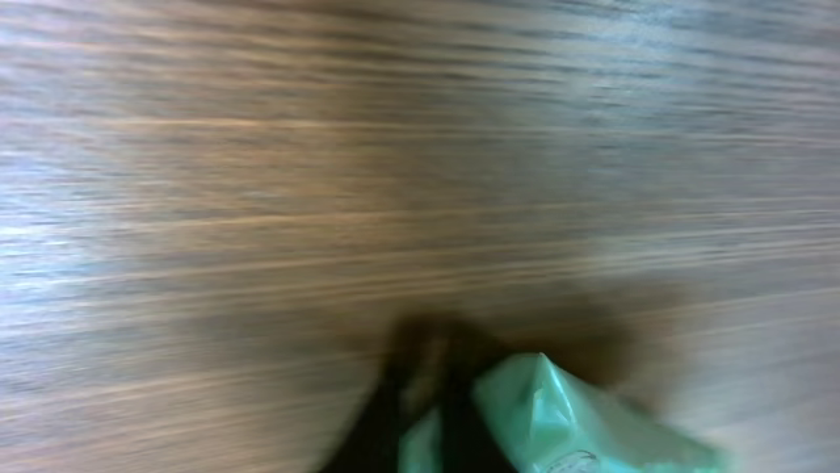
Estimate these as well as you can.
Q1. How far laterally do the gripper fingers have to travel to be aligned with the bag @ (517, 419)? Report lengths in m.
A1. Right 0.021 metres

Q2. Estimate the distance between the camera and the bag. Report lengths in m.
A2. Approx. 0.089 metres

